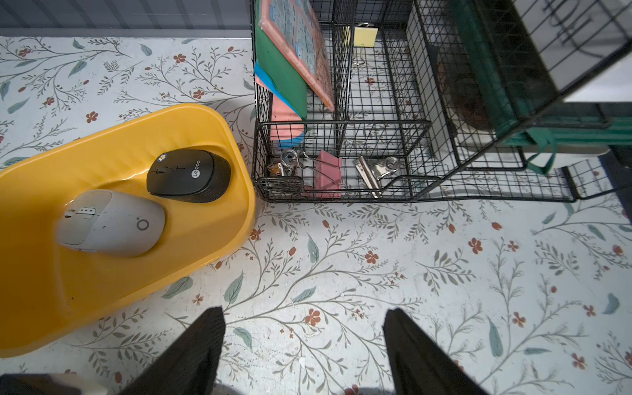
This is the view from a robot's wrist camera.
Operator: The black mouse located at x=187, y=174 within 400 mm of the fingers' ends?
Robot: Yep
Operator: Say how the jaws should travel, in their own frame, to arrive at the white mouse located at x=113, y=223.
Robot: 196 mm to the left, 36 mm down and 122 mm forward
